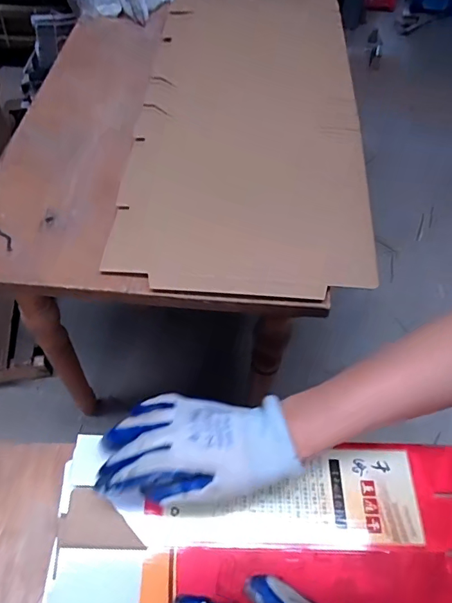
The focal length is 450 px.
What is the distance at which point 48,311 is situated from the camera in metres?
0.894

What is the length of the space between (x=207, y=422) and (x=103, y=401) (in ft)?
3.509

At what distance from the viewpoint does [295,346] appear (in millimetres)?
1467

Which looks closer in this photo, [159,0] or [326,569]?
[326,569]

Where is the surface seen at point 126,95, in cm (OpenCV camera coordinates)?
(-22.8, -46.3, 104.2)

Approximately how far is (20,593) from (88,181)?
0.618 metres

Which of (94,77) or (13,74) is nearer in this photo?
(94,77)

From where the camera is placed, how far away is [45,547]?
0.454 metres

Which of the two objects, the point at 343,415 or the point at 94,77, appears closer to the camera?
the point at 343,415

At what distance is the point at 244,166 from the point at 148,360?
2.339 feet

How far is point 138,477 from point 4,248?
0.500 meters

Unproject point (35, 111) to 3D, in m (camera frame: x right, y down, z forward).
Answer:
(-0.396, -0.391, 0.942)

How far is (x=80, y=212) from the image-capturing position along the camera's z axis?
755 millimetres

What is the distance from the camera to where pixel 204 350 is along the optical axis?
1395mm

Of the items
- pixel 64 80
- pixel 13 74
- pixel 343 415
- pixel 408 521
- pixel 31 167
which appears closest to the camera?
pixel 343 415

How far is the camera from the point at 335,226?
2.978ft

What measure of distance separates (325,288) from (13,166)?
56.4 centimetres

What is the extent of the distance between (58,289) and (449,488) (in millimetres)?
553

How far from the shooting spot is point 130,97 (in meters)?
1.042

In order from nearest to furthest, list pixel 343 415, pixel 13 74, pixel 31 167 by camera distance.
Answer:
pixel 343 415 < pixel 31 167 < pixel 13 74

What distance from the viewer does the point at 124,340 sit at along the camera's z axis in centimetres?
132.4

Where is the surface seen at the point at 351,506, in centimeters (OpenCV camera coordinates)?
(11.6, 19.1, 40.9)

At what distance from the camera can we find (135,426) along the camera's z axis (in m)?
0.381
